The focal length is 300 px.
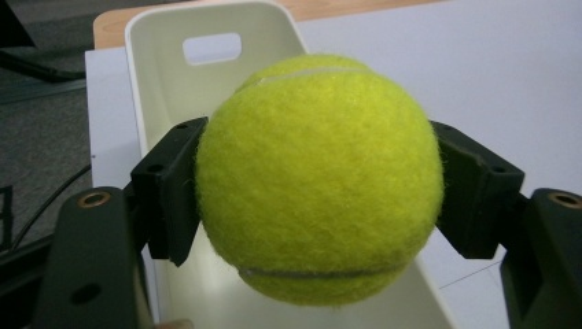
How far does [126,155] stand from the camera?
23.7 cm

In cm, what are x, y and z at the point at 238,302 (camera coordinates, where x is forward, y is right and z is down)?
(18.9, -3.4, 8.8)

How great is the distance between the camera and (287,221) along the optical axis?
70mm

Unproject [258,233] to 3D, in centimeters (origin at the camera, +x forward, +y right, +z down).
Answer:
(7.2, -0.8, 1.7)

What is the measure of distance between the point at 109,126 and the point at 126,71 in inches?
2.62

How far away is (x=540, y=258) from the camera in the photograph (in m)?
0.061

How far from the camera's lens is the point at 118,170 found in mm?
230

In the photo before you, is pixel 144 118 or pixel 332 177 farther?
pixel 144 118

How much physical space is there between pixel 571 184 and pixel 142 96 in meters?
0.341

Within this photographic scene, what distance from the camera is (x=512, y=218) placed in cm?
7.5

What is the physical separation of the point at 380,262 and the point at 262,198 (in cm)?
3.3

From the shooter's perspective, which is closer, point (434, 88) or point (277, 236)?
point (277, 236)

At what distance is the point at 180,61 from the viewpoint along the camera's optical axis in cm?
21.1

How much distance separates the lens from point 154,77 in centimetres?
20.2

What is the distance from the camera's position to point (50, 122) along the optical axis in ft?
3.415

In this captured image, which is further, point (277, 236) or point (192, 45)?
point (192, 45)

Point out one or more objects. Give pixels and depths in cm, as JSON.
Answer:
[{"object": "long white bin", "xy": [161, 88], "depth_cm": 21.3}, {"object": "yellow-green tennis ball", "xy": [319, 181], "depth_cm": 6.8}]

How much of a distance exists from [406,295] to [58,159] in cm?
117.7
